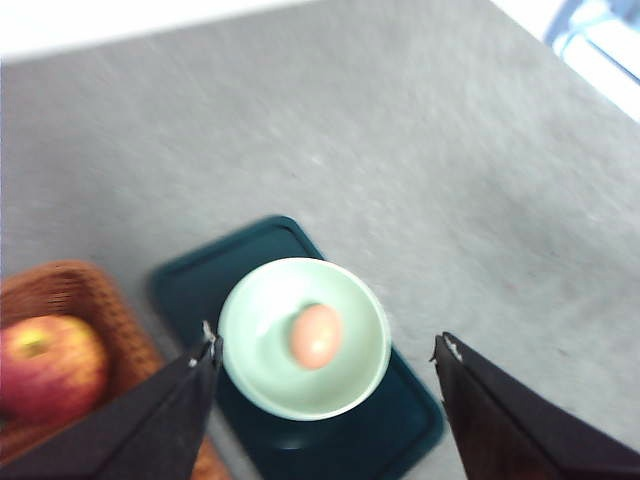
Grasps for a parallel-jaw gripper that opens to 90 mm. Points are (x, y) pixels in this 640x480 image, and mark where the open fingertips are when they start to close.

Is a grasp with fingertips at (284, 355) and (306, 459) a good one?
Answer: Yes

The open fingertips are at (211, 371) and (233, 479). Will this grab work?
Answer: No

